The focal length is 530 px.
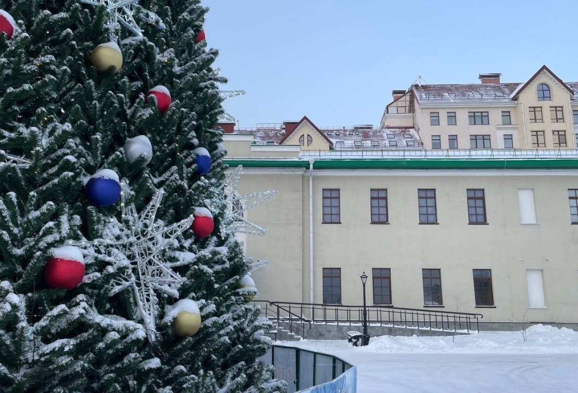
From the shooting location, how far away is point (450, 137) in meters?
51.2

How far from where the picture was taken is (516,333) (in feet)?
68.5

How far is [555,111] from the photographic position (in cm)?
5050

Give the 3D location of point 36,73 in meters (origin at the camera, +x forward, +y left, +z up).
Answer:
(3.67, 1.76, 0.86)

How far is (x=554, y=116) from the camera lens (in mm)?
50500

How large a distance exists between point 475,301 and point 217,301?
20.7 metres

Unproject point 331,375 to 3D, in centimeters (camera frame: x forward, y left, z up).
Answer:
(714, -57, -244)

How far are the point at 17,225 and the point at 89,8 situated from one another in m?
2.00

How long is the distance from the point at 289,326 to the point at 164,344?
16.7 meters

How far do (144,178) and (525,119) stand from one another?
52204 millimetres

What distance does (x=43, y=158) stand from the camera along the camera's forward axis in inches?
136

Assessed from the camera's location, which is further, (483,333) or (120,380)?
(483,333)

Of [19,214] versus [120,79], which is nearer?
[19,214]

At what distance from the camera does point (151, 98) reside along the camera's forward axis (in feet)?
14.1

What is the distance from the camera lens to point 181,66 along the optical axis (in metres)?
4.99

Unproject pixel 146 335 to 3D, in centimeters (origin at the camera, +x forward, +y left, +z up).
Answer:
(390, 106, -103)

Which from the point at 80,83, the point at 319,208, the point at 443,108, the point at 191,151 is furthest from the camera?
the point at 443,108

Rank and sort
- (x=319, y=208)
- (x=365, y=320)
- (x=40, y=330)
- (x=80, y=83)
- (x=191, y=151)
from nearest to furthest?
(x=40, y=330)
(x=80, y=83)
(x=191, y=151)
(x=365, y=320)
(x=319, y=208)

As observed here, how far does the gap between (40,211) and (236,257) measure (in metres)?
2.23

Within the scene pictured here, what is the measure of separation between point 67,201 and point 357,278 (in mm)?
20388

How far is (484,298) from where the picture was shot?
23203 mm

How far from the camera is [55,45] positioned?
155 inches
